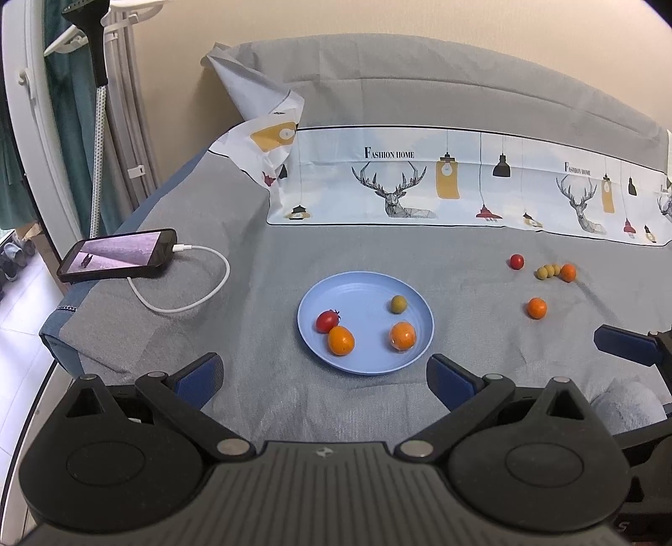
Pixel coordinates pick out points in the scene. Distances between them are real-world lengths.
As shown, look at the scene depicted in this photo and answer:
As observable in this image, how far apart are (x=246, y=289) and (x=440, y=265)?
35.5 cm

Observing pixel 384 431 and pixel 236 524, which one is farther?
pixel 384 431

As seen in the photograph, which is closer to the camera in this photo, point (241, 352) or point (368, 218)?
point (241, 352)

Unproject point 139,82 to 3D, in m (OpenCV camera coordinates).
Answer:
(-0.626, -0.659, 0.740)

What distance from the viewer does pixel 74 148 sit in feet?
2.005

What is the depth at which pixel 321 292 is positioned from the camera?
1.591ft

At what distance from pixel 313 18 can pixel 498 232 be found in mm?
753

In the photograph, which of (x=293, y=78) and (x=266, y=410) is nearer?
(x=266, y=410)

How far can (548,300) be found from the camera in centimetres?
48.2

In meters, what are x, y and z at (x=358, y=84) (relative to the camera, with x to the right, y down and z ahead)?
(0.073, -0.470, 0.638)

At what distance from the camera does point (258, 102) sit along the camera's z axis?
0.636 m

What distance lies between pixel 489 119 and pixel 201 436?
0.869 m

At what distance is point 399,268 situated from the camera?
560 millimetres

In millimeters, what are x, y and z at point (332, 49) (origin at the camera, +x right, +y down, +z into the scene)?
(12, -556, 602)

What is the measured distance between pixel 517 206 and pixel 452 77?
38.4cm

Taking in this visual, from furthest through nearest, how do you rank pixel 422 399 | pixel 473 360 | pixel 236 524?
pixel 473 360 > pixel 422 399 > pixel 236 524

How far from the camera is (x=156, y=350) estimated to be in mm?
256

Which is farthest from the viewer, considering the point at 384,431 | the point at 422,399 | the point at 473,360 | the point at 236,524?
the point at 473,360

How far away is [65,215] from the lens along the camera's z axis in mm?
736

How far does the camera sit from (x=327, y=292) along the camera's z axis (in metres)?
0.492

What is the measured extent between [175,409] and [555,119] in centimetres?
101.0

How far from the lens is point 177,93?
786 mm

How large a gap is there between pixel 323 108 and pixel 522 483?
2.544 ft
